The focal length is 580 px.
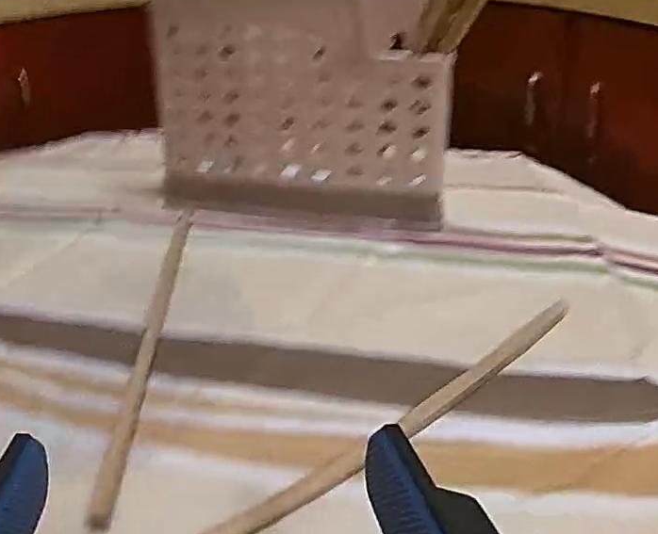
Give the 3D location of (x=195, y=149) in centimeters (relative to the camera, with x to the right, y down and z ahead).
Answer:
(-8.4, -7.6, 35.9)

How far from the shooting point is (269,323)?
255 millimetres

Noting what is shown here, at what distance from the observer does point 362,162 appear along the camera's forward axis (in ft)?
1.117

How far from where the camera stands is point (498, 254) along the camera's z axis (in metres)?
0.327

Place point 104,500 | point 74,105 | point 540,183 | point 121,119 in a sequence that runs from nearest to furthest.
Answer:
point 104,500
point 540,183
point 74,105
point 121,119

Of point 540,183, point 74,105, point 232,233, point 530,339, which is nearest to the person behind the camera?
point 530,339

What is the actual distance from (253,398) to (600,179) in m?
0.609

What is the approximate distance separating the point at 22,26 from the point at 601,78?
2.749 ft

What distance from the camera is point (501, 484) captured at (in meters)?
0.173

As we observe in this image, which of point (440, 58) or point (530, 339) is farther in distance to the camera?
point (440, 58)

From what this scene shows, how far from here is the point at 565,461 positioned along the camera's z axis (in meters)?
0.182

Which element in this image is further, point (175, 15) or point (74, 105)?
point (74, 105)

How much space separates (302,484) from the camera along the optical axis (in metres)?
0.171

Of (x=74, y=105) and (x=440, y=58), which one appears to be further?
(x=74, y=105)

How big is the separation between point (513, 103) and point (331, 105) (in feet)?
1.498

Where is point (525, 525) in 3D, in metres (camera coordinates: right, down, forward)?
(0.064, 0.076, 0.157)

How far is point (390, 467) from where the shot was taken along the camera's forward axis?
4.17 inches

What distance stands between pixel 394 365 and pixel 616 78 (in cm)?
56.4

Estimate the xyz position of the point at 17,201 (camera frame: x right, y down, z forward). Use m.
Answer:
(-0.236, -0.054, 0.396)

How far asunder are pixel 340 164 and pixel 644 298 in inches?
7.64

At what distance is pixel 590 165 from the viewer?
666 millimetres

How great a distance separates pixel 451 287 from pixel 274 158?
134 mm

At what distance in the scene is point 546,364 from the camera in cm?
23.2
